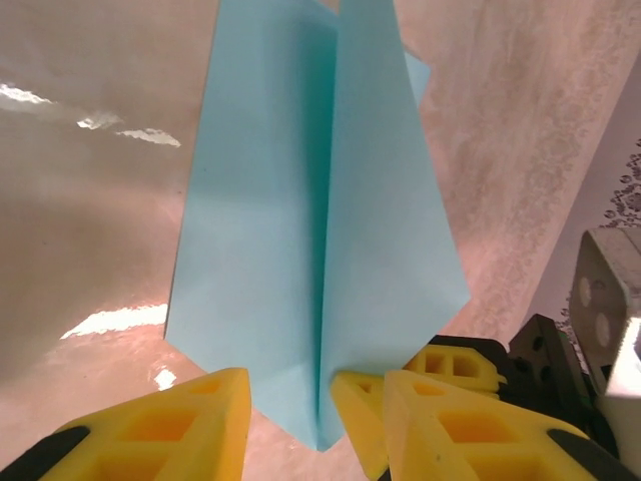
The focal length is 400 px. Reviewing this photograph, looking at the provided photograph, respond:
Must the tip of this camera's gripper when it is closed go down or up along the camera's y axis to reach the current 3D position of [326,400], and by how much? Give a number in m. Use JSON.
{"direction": "down", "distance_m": 0.027}

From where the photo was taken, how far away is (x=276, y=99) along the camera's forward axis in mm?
112

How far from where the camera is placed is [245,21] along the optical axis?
0.10 metres

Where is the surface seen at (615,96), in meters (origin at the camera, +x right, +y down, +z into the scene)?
(0.411, -0.201, 0.531)

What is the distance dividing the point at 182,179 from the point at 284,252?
49 millimetres

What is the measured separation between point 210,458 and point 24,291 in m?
0.05

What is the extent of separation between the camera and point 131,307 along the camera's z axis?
0.10 meters

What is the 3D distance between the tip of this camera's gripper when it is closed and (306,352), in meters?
0.08

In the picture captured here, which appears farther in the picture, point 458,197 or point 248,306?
point 458,197

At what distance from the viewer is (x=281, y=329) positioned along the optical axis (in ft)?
0.50

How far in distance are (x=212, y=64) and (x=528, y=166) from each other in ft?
1.04

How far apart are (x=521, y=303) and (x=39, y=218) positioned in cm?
59.5

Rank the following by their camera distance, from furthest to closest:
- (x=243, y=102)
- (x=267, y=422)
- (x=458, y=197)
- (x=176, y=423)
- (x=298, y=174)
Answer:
1. (x=458, y=197)
2. (x=267, y=422)
3. (x=298, y=174)
4. (x=243, y=102)
5. (x=176, y=423)

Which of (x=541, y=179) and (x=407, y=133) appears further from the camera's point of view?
(x=541, y=179)

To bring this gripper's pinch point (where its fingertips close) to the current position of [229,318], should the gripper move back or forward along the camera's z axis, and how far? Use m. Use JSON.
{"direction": "forward", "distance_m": 0.036}

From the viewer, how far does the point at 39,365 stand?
0.09m

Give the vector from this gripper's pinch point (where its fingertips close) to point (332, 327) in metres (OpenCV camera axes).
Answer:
(0.006, -0.004, 0.050)

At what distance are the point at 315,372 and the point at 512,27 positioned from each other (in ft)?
0.68

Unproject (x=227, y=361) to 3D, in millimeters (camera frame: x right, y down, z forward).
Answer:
(-30, 41, 137)

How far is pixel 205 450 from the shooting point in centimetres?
6.0

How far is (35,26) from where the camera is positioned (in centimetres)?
6.8

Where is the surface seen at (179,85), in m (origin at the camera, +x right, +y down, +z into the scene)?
(-0.031, -0.036, 0.090)

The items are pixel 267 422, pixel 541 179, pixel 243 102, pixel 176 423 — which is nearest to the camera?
pixel 176 423

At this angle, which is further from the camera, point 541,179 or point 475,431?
point 541,179

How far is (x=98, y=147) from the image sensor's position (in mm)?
82

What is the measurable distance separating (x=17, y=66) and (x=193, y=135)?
3.7cm

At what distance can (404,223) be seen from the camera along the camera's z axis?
0.406 feet
